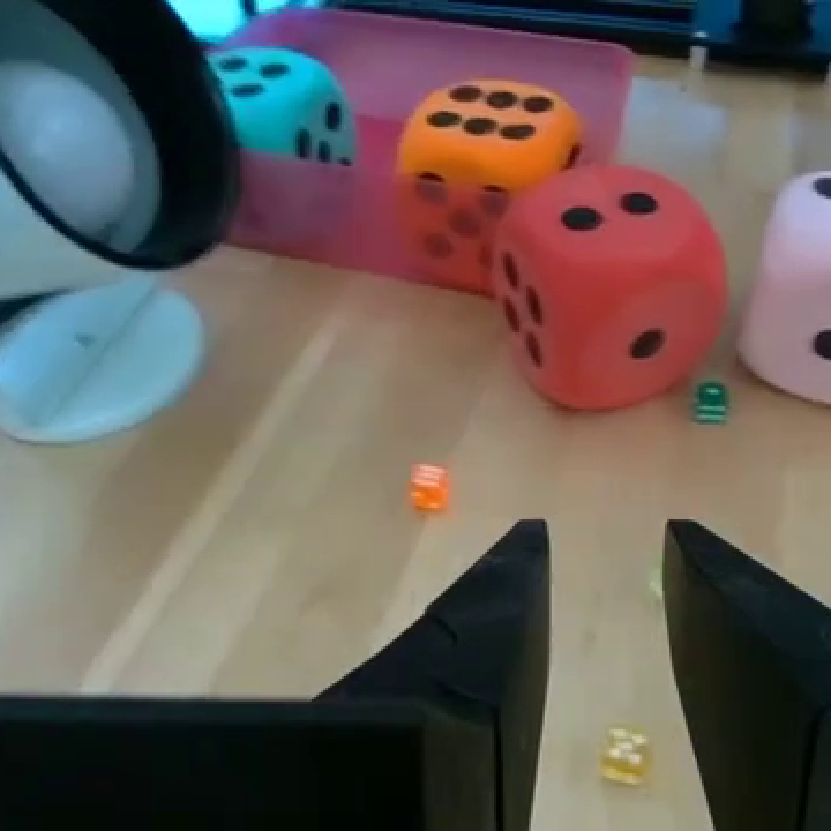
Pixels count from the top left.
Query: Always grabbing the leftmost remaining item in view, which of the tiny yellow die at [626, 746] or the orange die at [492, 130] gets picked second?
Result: the tiny yellow die
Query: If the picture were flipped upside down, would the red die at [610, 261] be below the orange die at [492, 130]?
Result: no
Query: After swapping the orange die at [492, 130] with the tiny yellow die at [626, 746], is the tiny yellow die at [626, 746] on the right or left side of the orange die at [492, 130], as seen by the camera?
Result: left
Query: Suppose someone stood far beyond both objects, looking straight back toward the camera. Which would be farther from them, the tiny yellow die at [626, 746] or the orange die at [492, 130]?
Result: the tiny yellow die
